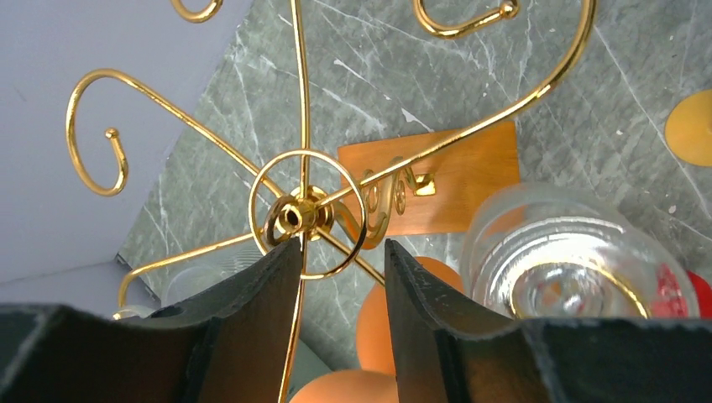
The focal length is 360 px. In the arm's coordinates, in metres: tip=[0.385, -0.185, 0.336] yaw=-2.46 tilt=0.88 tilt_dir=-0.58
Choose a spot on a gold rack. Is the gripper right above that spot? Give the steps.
Gold rack: at (305, 211)
Spot straight below the gripper: (437, 204)
Offset right in the image ≈ -0.015 m
Offset up in the image ≈ 0.013 m
Image right, in the arm's axes = (cos(yaw), sin(yaw)) = (cos(-2.46), sin(-2.46)) = (-0.777, -0.630)
Image up, in the arm's axes = (-sin(yaw), cos(yaw)) = (0.630, -0.777)
Move = offset right × image right + offset up × image up = -0.015 × (-0.777, -0.630) + 0.013 × (0.630, -0.777) = (0.020, -0.001) m
Goal = tip + move = (0.385, -0.185) + (0.020, -0.001) = (0.405, -0.186) m
Distance to move = √(0.020² + (-0.001)²) = 0.02002 m
Lined up (within 0.02 m)? 0.02002 ≥ 0.02, so no
